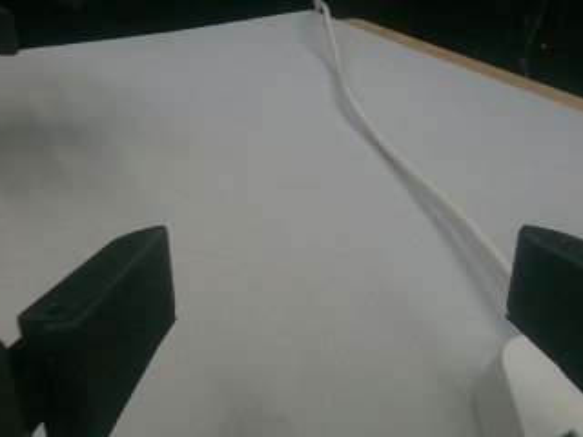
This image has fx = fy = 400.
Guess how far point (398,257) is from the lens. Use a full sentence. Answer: The estimated depth of point (398,257) from the camera is 22.7 centimeters.
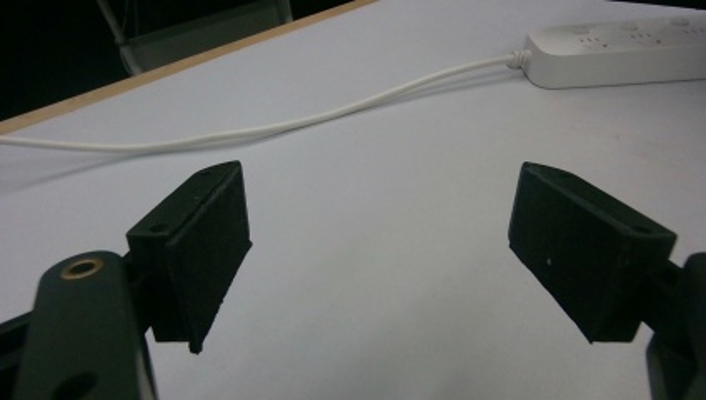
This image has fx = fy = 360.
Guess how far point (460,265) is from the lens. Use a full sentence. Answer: The estimated depth of point (460,265) from the camera is 19.4 centimeters.
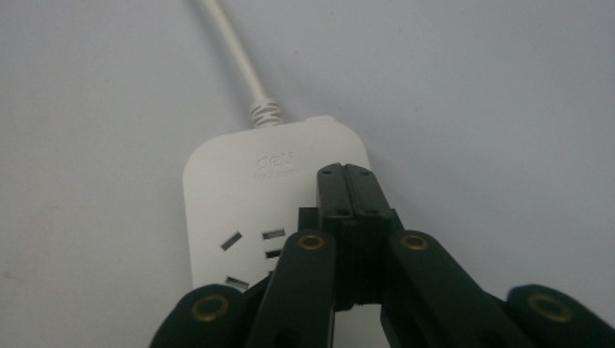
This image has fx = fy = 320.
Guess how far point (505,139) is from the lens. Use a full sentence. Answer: The estimated depth of point (505,139) from the camera is 15.7 centimeters.
